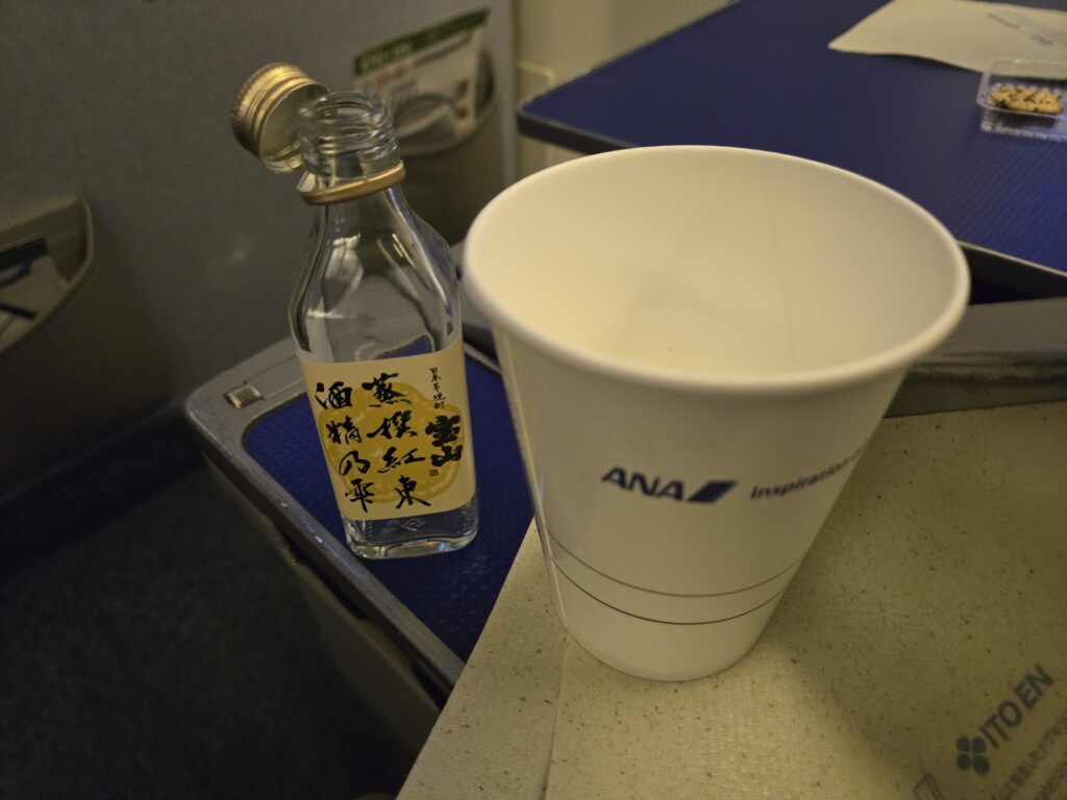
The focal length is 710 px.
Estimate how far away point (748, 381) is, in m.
0.104
